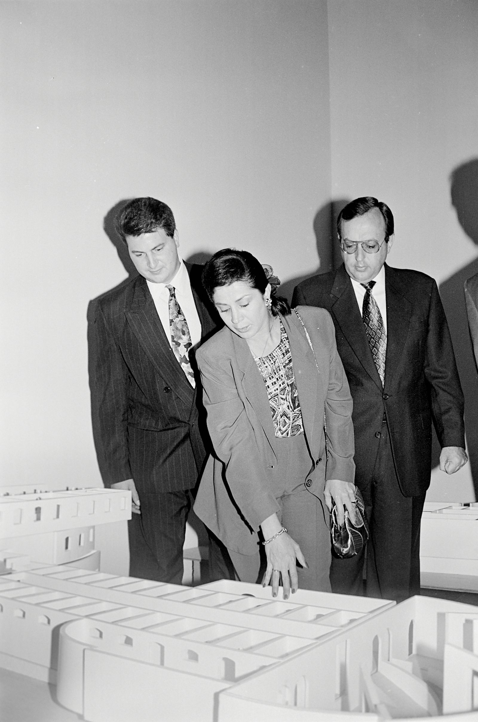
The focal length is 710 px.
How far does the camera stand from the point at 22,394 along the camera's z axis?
8.07 ft

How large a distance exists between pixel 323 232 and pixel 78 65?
2.19 metres

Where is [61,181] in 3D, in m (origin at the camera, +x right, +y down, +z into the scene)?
(-0.65, -0.66, 2.61)

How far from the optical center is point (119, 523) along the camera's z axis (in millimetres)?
2074

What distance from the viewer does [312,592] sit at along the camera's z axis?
4.35ft

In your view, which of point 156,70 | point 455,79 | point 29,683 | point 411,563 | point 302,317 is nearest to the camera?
point 29,683

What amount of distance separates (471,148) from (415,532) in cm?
251

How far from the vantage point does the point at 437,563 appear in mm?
2539

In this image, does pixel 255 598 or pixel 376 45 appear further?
pixel 376 45

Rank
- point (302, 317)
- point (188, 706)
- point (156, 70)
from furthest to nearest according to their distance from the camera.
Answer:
point (156, 70) → point (302, 317) → point (188, 706)

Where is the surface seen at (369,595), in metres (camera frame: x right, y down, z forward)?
(0.42, 0.75, 2.29)

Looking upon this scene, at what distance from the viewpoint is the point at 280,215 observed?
4062 millimetres

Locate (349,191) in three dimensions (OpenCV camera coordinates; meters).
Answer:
(0.70, -1.08, 4.51)

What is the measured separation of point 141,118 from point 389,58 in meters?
2.04

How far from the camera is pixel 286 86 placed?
4113mm

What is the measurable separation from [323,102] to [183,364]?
9.48ft

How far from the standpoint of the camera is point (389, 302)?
226cm

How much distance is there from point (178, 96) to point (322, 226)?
155cm

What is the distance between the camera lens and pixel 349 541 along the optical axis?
6.07 feet

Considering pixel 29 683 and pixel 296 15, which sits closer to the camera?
pixel 29 683

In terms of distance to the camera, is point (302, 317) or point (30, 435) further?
point (30, 435)

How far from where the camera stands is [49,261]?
2561mm

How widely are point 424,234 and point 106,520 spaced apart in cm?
283
